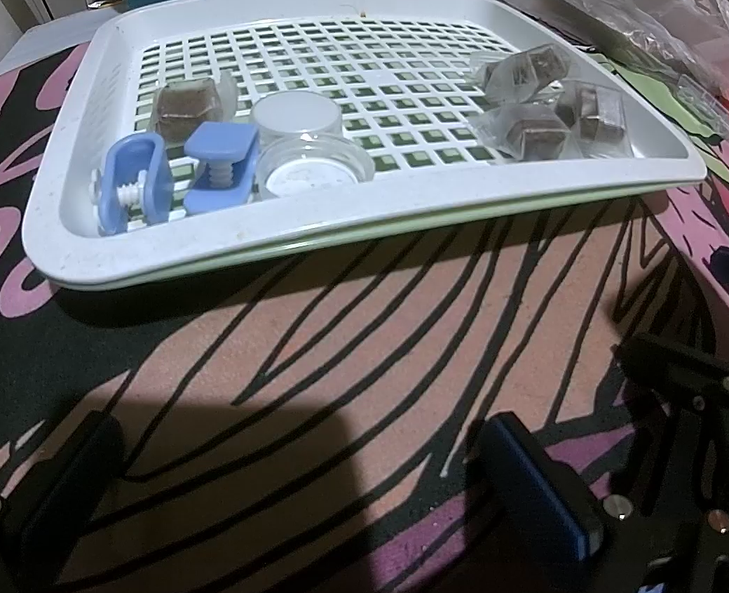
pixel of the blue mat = no blue mat in view
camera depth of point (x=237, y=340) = 12.8 centimetres
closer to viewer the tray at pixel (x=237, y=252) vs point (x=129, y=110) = the tray at pixel (x=237, y=252)
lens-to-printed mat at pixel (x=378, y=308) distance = 14.1 centimetres
